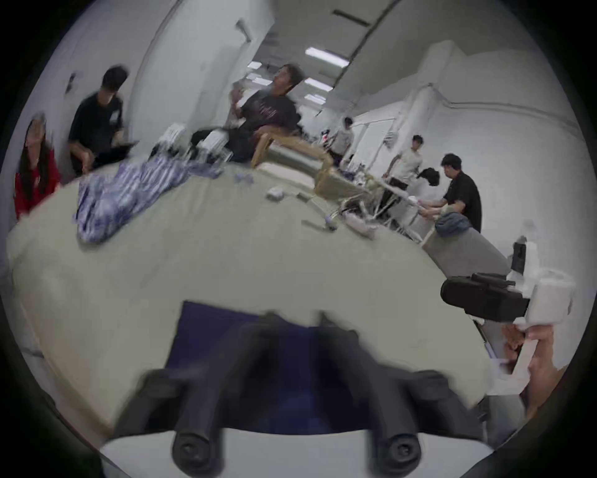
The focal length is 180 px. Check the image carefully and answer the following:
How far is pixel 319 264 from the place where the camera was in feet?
1.584

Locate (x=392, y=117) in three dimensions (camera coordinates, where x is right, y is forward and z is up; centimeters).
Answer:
(248.4, 354.3, 324.5)

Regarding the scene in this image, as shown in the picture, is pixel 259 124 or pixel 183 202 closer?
pixel 183 202

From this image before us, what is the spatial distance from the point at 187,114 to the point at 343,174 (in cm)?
240.5

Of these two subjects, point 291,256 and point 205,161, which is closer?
point 291,256

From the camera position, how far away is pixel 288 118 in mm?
1237

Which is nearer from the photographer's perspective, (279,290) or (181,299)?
(181,299)

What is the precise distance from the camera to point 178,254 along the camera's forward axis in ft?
1.021

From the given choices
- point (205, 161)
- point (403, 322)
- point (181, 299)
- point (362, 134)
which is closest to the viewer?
point (181, 299)

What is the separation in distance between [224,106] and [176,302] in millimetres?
3845

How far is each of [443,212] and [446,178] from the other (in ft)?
7.233

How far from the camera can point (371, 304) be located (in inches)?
16.81

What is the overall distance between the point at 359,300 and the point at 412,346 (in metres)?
0.201

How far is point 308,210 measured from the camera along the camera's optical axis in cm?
77.9

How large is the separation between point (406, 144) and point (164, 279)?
14.084 feet

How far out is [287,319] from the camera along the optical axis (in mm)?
304

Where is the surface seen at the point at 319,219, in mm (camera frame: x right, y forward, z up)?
(90, 747, 84)

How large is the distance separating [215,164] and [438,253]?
5.072 feet

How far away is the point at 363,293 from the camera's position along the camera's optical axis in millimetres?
452

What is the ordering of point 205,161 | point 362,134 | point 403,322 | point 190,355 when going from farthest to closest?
point 362,134 > point 205,161 > point 403,322 > point 190,355

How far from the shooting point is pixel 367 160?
4.328m

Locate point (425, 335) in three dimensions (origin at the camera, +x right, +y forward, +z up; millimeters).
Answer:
(377, 389, -286)

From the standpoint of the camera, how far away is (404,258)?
819 millimetres
